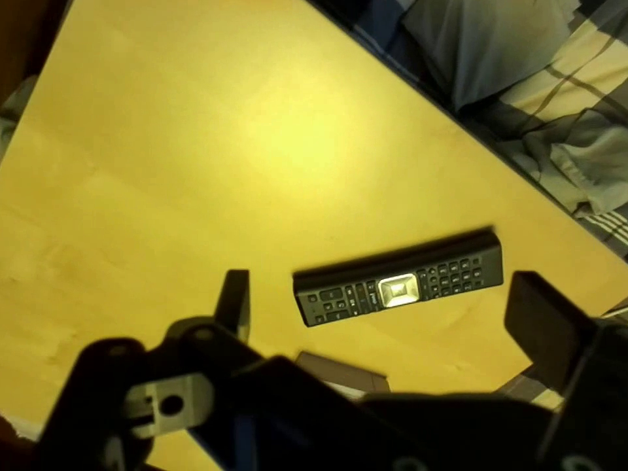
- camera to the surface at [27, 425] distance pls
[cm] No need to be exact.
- 56 cm
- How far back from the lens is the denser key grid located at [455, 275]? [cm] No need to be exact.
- 43 cm
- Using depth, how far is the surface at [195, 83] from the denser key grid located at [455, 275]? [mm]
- 272 mm
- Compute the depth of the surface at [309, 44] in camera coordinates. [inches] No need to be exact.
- 14 in
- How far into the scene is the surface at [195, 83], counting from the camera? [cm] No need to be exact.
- 35 cm
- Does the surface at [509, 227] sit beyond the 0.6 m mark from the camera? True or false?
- false
